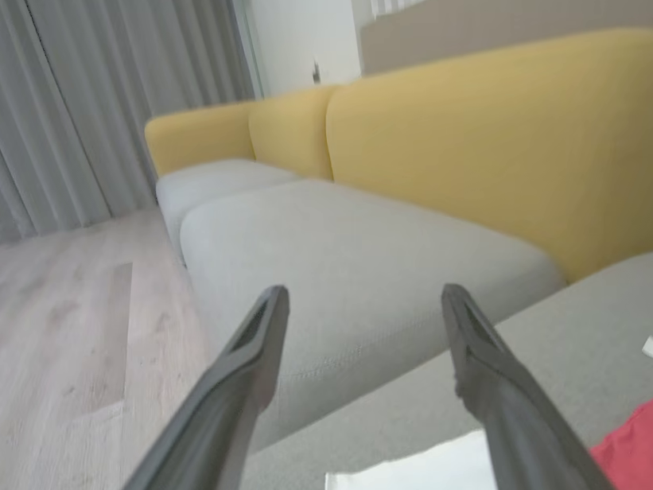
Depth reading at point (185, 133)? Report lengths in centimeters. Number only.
249.8
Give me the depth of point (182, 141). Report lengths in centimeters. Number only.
250.8
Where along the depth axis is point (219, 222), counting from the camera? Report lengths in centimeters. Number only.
109.4
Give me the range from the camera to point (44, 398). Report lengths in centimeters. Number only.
109.1
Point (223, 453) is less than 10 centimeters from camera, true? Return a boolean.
True
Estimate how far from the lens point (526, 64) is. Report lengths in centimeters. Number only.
69.3
